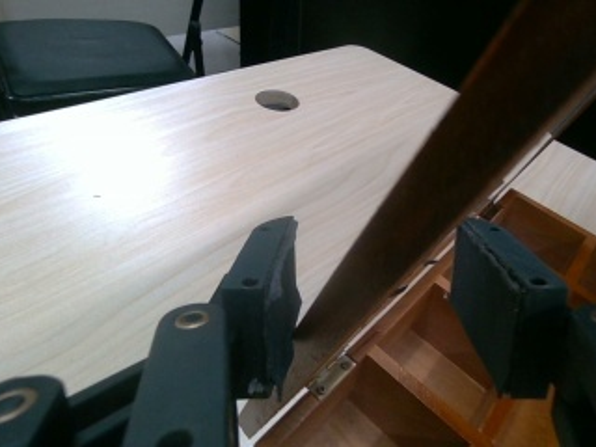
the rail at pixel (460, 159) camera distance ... 51 millimeters.
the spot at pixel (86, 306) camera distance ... 248 millimeters.
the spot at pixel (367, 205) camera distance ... 345 millimeters.
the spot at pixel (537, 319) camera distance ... 64 millimeters.
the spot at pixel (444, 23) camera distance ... 977 millimeters.
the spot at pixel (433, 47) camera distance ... 1026 millimeters.
